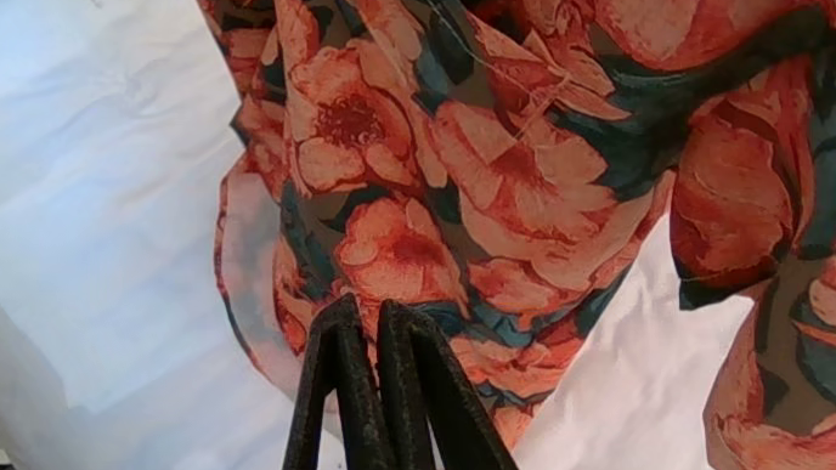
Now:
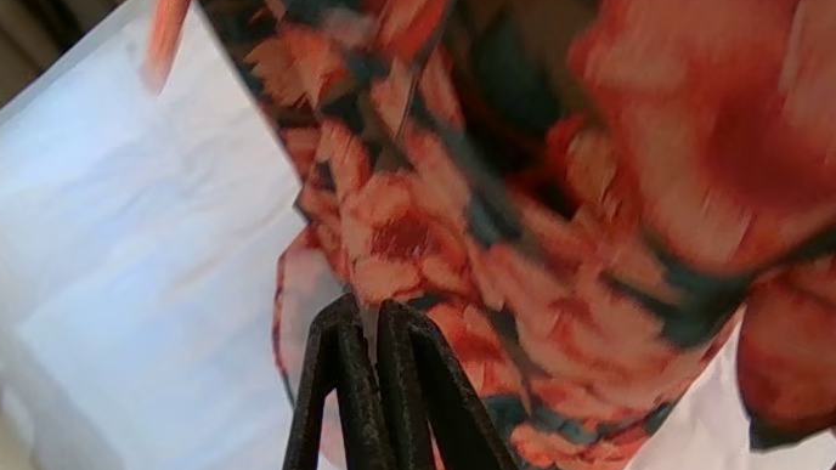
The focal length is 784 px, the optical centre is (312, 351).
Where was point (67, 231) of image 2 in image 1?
[6, 146]
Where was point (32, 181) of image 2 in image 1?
out of view
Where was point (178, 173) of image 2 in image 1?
[122, 92]
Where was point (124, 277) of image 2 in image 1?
[65, 195]
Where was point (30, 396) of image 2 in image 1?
out of view
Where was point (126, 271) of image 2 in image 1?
[68, 189]
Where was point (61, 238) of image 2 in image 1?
out of view
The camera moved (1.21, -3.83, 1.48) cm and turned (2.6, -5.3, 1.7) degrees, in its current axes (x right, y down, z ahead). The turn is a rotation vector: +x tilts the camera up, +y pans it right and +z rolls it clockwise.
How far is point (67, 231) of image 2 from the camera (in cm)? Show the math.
Match in image 1: (6, 146)
Lens distortion: small
Without the rotation = (6, 146) rotated by (-2.6, 5.3, -1.7) degrees = (84, 197)
Parallax in y = 197 - 231 = -34 px
Pixels from centre = 197 - 351 = -154 px
Depth = (focal length × move down - pixels from centre × move ahead) / parallax = (784 × (-3.83) - (-154) × 1.48) / (-34) = (-3002.72 - (-227.92)) / (-34) = -2774.8 / (-34) = 81.6 cm
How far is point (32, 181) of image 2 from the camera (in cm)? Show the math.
Match in image 1: out of view, so can't triangulate
Depth by eye ≈ 84.5 cm
